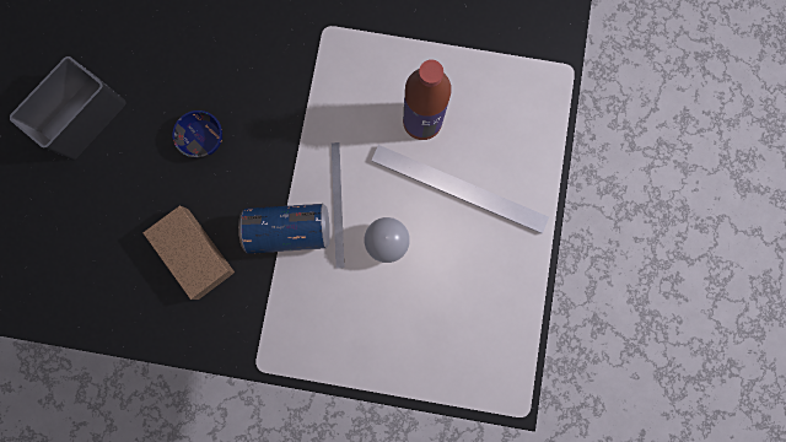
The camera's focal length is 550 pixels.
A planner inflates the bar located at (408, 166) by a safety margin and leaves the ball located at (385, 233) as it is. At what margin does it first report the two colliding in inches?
3.0
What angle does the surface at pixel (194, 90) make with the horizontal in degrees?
0
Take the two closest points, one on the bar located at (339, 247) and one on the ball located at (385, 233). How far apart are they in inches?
1.6
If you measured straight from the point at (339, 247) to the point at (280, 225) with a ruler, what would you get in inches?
4.0
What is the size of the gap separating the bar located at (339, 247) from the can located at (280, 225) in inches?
0.3
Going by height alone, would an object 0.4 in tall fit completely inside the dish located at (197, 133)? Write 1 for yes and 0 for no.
1
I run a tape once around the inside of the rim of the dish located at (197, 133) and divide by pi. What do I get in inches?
2.7
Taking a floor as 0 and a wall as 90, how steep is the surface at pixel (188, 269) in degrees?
0
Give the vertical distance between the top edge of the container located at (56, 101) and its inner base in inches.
2.6
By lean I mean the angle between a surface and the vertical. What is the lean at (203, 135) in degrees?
90
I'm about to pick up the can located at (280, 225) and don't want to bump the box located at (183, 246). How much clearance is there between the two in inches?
1.4
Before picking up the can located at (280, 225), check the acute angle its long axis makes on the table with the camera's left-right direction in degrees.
4
